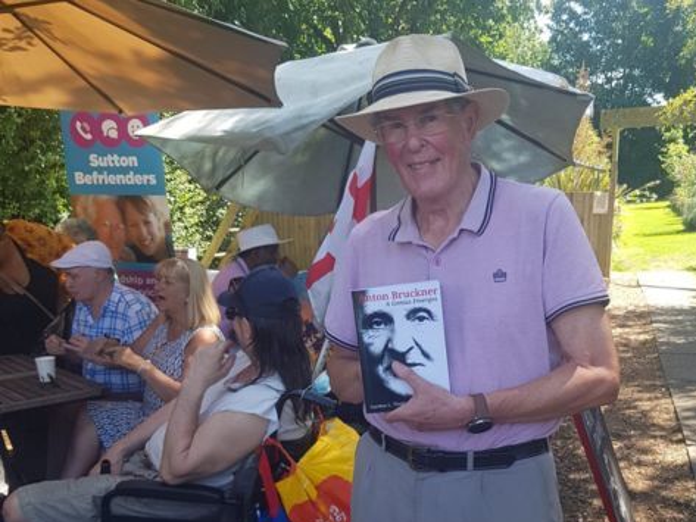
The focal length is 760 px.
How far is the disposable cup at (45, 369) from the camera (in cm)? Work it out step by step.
Endpoints: (45, 355), (45, 383)
Physical size ~ 13.1 cm
Apparent size = 383 - 355 = 28 px
Depth = focal length * physical size / apparent size = 760 * 13.1 / 28 = 355.6 cm
